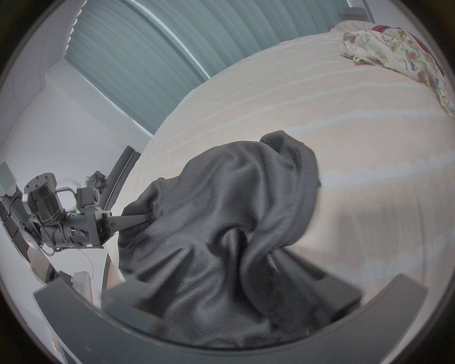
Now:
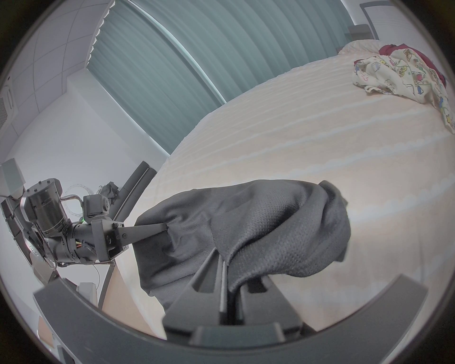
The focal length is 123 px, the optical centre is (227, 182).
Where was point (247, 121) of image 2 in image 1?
[227, 93]
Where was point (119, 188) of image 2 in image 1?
[106, 176]
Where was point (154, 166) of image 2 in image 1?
[139, 150]
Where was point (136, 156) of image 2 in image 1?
[120, 141]
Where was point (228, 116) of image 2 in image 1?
[210, 90]
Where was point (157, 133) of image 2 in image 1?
[140, 115]
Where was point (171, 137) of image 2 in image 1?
[154, 117]
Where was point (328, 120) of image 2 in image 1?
[312, 85]
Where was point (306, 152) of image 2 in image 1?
[285, 115]
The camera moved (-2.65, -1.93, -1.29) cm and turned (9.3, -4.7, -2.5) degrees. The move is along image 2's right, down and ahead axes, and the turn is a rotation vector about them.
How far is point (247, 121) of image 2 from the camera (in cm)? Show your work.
Match in image 1: (227, 93)
Lens distortion: too large to triangulate
Depth by eye ≈ 41.2 cm
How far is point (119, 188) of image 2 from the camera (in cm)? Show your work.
Match in image 1: (106, 176)
Lens distortion: too large to triangulate
Depth by eye ≈ 161.9 cm
